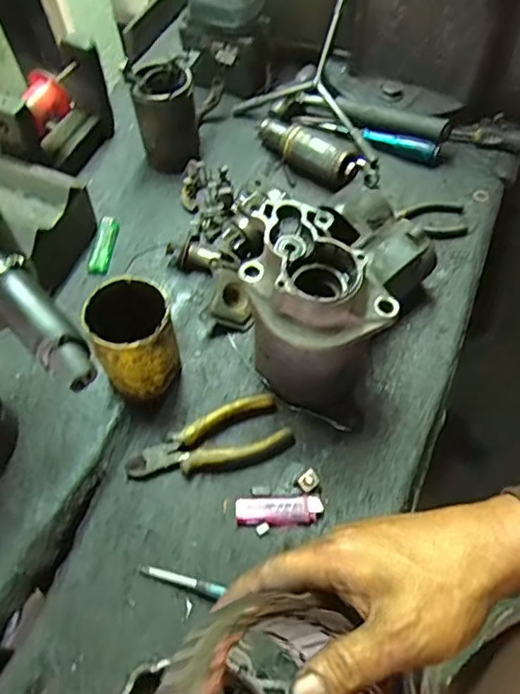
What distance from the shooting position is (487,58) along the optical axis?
0.686 m

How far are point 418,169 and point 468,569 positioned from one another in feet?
1.872

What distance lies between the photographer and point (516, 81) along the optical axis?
2.321 ft

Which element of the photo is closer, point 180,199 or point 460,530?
point 460,530

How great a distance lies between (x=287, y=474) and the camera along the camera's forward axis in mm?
526

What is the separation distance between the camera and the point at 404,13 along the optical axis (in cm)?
66.3

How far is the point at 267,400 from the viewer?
54.4 centimetres

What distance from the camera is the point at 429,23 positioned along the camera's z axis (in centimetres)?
65.8

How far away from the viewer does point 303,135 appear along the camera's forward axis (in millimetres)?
689

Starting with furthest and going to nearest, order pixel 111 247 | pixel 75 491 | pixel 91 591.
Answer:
pixel 111 247 → pixel 75 491 → pixel 91 591

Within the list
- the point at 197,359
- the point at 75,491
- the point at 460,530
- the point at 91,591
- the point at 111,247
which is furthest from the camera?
the point at 111,247

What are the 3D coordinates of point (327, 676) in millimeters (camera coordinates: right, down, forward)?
(32, 157, 260)

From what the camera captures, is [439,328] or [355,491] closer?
[355,491]

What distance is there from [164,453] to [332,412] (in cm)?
17.1

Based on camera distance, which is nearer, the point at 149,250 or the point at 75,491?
the point at 75,491

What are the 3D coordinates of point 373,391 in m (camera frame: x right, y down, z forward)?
(0.117, 0.046, 0.564)

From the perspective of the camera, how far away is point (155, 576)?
0.475m

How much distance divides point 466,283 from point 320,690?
1.620 feet

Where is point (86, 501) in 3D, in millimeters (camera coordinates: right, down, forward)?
(-166, 148, 523)

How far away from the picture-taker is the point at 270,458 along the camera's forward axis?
53.4 cm

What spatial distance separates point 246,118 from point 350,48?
17.2cm

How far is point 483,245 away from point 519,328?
117.0 centimetres

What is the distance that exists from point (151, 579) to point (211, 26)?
67.3 cm
